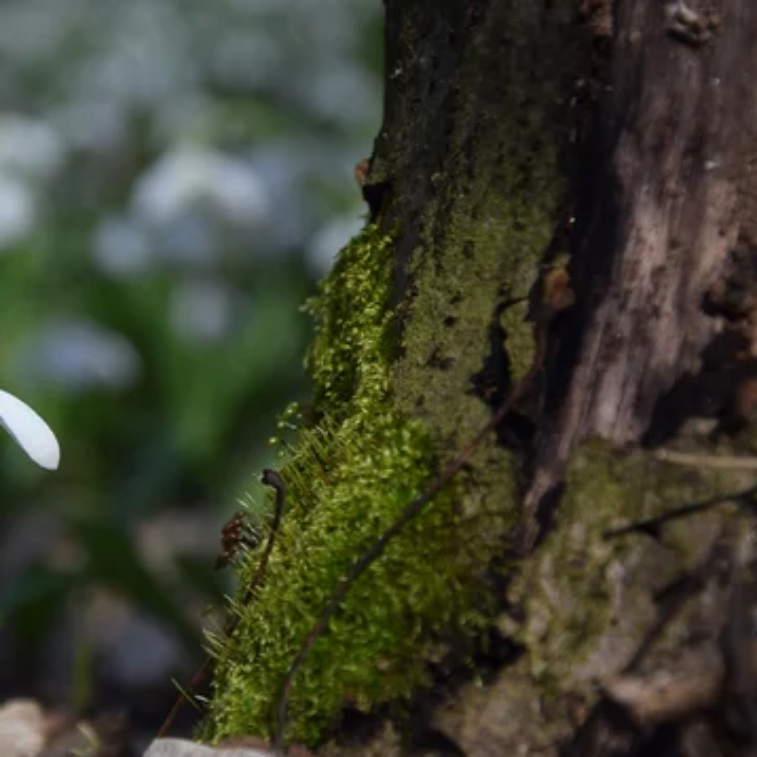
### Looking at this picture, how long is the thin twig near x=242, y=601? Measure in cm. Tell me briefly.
About 6.1 centimetres, I think.

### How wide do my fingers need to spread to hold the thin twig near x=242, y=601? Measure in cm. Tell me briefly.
Just about 0.2 centimetres.

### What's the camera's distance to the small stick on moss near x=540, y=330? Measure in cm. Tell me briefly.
Its depth is about 42.2 centimetres.

